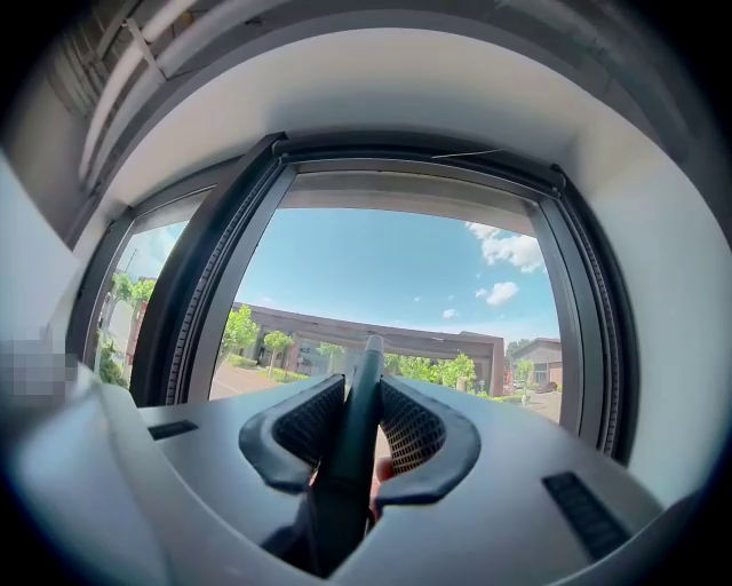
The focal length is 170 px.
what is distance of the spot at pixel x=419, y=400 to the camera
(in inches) 2.7 inches
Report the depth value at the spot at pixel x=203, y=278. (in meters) 0.245 meters
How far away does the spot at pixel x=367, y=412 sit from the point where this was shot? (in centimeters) 8.6 centimeters
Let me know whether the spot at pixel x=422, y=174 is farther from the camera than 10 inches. Yes
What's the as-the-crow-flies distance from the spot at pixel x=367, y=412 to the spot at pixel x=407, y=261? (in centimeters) 32.6 centimeters
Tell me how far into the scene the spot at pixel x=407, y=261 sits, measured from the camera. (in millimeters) 368 millimeters
